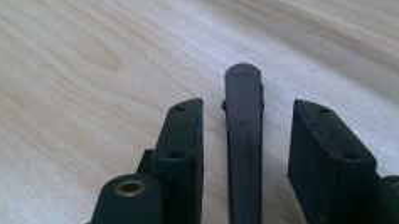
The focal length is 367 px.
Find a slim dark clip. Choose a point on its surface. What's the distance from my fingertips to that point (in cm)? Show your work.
Where the fingertips would meet: at (247, 139), depth ~ 11.2 cm
Slim dark clip: at (243, 169), depth ~ 11.7 cm
Forward = object depth - fingertip depth = 11.7 - 11.2 = 0.5 cm
Right of the fingertips ~ -0.1 cm
Down from the fingertips ~ 1.0 cm
Straight-line distance = sqrt(forward**2 + right**2 + down**2) = sqrt(0.5**2 + (-0.1)**2 + 1.0**2) = 1.1 cm
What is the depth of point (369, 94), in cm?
12.7
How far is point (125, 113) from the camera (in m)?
0.135
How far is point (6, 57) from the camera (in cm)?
15.1
